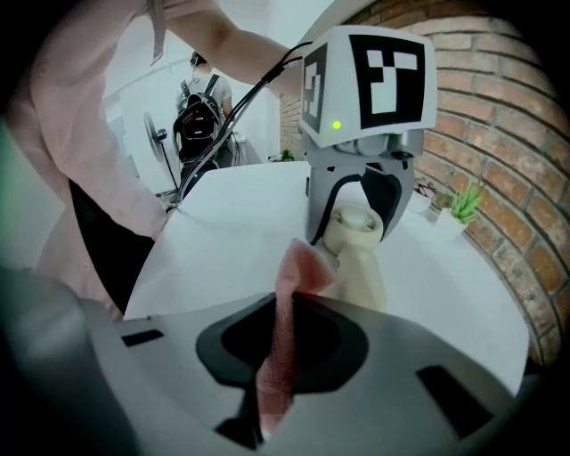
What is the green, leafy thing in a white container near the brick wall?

It is a small potted plant.

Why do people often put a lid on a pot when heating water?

A lid keeps the heat in, so the water boils faster.

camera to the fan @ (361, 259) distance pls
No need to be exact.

Approximately 12 cm.

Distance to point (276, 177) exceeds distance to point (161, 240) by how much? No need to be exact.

Approximately 18 cm.

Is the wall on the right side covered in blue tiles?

No, the wall on the right is made of brown and reddish bricks.

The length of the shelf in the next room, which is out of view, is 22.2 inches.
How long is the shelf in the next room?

The shelf in the next room is 22.2 inches long.

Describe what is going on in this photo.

A wide-angle camera looks across a white table next to a brick wall, with a piece of pink cloth at the near gripper. Another gripper with a black and white marker on top is at a cream-coloured object, and a person in pink stands beside it. In the background there is someone wearing a black backpack.

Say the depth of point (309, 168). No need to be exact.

Approximately 42 cm.

